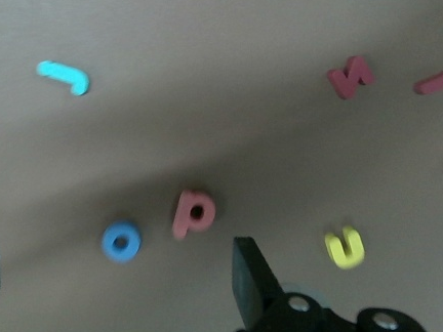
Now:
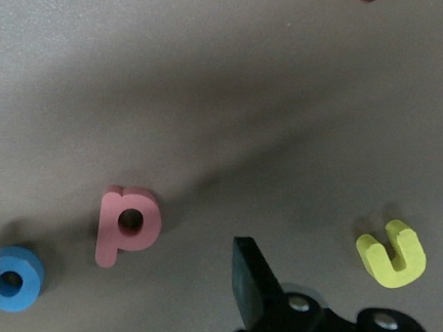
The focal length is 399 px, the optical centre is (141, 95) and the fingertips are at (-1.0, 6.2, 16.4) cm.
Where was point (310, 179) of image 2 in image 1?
[301, 196]
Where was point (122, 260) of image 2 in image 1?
[188, 235]
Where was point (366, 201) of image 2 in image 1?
[333, 213]
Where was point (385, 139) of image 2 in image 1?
[346, 177]
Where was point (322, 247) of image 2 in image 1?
[304, 239]
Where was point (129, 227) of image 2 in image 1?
[195, 215]
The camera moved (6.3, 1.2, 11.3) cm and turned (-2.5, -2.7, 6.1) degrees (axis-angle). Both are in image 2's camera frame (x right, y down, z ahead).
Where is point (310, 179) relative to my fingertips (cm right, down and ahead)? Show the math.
In image 1: (301, 196)
Lens distortion: small
Without the rotation = (301, 196) rotated by (2.5, 2.7, -6.1) degrees = (331, 161)
Shift in x = 331 − 310 = 21 px
Pixels from centre = 331 − 141 = 190 px
Depth = (focal length × move right − pixels from centre × move ahead) ÷ shift = (399 × 6.3 − 190 × 11.3) ÷ 21 = (2513.7 − 2147) ÷ 21 = 366.7 ÷ 21 = 17.5 cm
Right of the camera = (x − centre x) × depth ÷ focal length = (310 − 141) × 17.5 ÷ 399 = 7.4 cm
Down from the camera = (y − centre y) × depth ÷ focal length = (179 − 95) × 17.5 ÷ 399 = 3.7 cm
Offset = (right, down, depth) − fingertips = (7.4, 3.7, 17.5) − (-1.0, 6.2, 16.4) = (8.4, -2.5, 1.1) cm
Between the fingers? no
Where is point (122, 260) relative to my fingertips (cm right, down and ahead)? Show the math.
In image 1: (188, 235)
Lens distortion: small
Without the rotation = (188, 235) rotated by (2.5, 2.7, -6.1) degrees = (220, 210)
Shift in x = 220 − 122 = 98 px
Pixels from centre = 220 − 141 = 79 px
Depth = (focal length × move right − pixels from centre × move ahead) ÷ shift = (399 × 6.3 − 79 × 11.3) ÷ 98 = (2513.7 − 892.7) ÷ 98 = 1621 ÷ 98 = 16.5 cm
Right of the camera = (x − centre x) × depth ÷ focal length = (122 − 141) × 16.5 ÷ 399 = -0.8 cm
Down from the camera = (y − centre y) × depth ÷ focal length = (260 − 95) × 16.5 ÷ 399 = 6.8 cm
Offset = (right, down, depth) − fingertips = (-0.8, 6.8, 16.5) − (-1.0, 6.2, 16.4) = (0.2, 0.6, 0.1) cm
Between the fingers? yes
